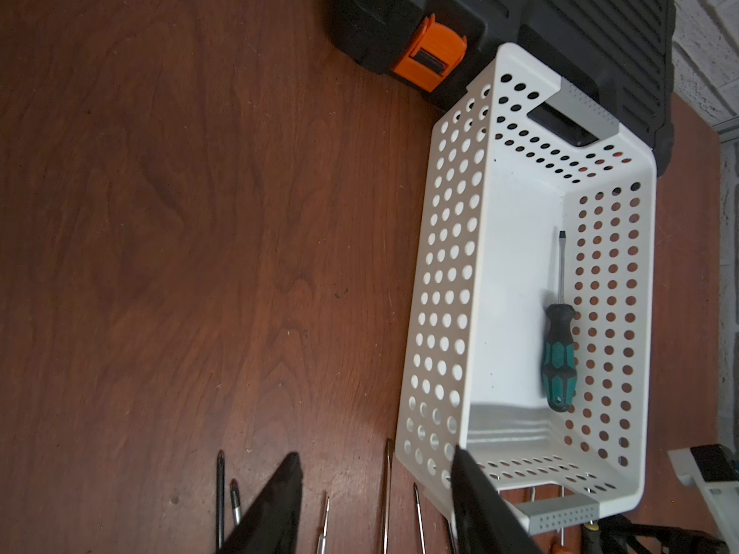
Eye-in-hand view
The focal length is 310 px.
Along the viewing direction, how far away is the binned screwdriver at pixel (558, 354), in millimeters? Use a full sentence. The binned screwdriver at pixel (558, 354) lies at roughly 300 mm from the camera.
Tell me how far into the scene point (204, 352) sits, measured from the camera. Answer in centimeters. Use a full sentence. Along the camera's viewing axis, point (204, 352) is 19.8 cm out.
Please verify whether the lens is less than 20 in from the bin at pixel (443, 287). yes
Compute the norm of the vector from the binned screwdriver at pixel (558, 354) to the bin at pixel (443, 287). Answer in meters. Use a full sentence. A straight line from the binned screwdriver at pixel (558, 354) to the bin at pixel (443, 287) would be 0.170 m long.
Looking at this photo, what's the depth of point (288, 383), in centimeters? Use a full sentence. In camera coordinates, point (288, 383) has a depth of 21.7 cm.
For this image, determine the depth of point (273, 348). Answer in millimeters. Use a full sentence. From where the picture was taken, point (273, 348) is about 215 mm away.
